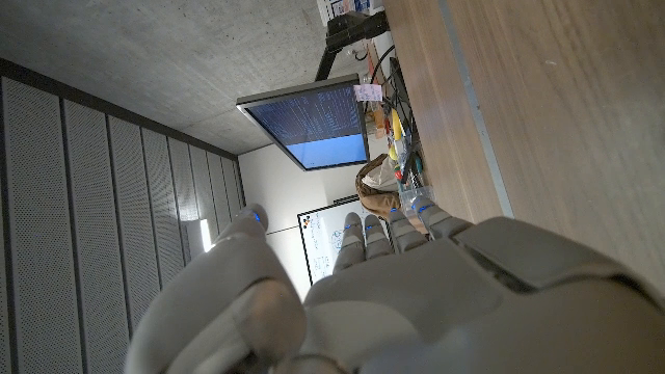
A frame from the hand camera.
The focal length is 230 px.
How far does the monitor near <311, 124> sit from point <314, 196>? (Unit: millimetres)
About 1592 millimetres.
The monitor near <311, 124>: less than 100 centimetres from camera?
Yes
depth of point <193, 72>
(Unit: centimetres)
Roughly 132.5 centimetres.
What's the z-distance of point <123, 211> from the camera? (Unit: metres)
1.331 metres.
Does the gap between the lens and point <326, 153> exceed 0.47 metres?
Yes
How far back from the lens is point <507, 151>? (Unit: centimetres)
About 21.0 centimetres from the camera.
